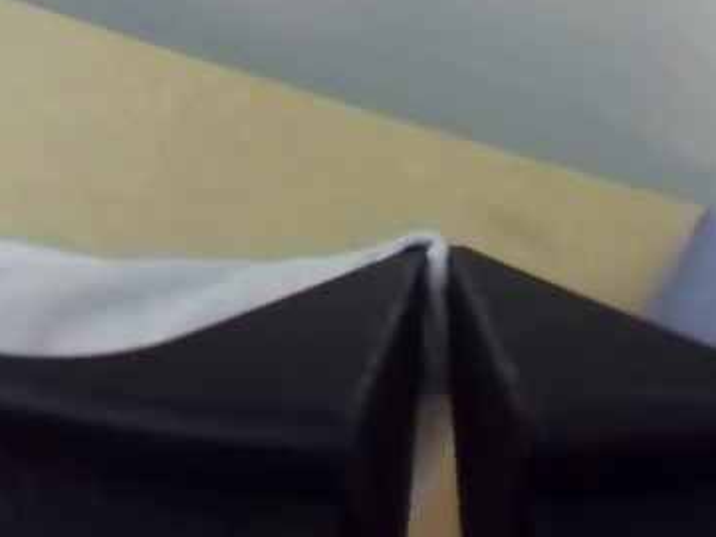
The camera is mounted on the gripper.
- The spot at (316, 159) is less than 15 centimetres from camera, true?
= no
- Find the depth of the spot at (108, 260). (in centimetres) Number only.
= 21.3
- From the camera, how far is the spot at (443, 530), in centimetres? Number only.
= 19.4
